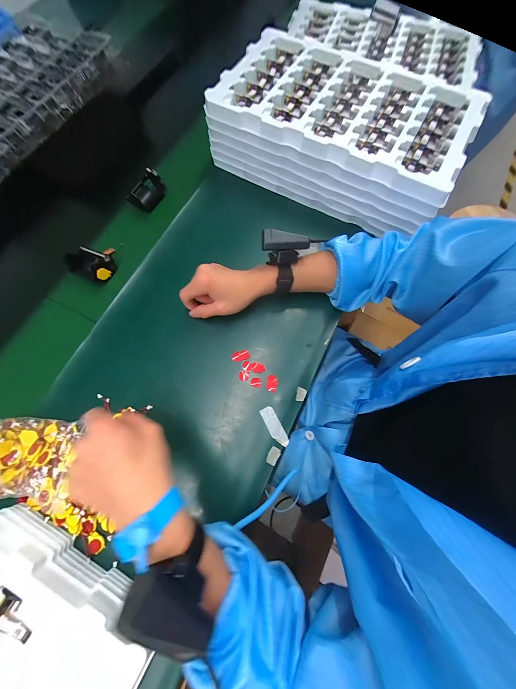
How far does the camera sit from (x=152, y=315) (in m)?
0.391

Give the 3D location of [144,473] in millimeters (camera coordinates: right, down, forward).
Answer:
(-105, 119, 214)

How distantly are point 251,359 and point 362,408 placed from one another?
0.185 meters

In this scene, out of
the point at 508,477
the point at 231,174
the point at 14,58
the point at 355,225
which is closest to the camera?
the point at 508,477

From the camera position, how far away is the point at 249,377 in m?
0.368

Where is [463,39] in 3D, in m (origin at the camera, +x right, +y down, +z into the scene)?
(0.422, -0.625, 0.475)

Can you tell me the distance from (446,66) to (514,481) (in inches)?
30.02

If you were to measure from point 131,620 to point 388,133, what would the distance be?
0.639 m

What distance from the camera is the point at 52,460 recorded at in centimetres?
30.6

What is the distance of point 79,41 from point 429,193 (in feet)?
2.913

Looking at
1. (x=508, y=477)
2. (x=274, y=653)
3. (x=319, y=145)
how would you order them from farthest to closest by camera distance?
(x=319, y=145), (x=508, y=477), (x=274, y=653)

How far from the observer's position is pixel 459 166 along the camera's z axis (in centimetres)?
34.6

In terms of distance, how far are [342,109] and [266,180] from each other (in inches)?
6.37

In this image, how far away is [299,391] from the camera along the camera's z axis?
0.362 metres

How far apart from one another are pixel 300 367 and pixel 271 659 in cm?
29.6

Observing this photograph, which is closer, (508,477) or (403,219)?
(508,477)

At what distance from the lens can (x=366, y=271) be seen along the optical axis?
0.355 meters

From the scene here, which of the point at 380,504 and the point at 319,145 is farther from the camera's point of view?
the point at 319,145

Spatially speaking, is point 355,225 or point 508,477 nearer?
point 508,477

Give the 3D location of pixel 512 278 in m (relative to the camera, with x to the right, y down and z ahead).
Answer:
(0.236, -0.061, 0.215)

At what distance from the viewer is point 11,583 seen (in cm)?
25.3

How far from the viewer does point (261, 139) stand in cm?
40.0

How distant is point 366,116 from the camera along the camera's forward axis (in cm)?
37.4
